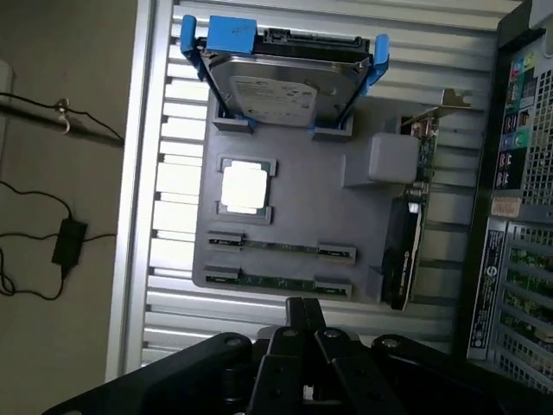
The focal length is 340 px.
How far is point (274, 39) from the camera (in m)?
0.19
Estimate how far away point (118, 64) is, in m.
1.23
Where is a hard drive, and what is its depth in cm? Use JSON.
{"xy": [279, 77], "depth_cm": 21.3}
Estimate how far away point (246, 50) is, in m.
0.18
